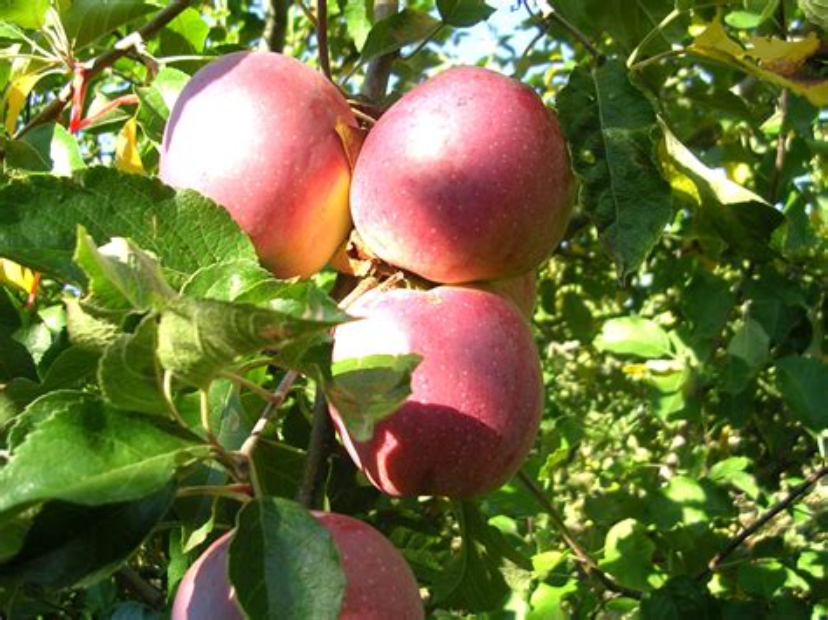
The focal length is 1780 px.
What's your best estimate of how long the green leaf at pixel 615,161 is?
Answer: 0.07m
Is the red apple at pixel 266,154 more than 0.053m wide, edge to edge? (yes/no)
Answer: yes
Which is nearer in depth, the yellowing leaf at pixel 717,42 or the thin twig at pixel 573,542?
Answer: the yellowing leaf
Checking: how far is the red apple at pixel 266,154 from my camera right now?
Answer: 0.61m
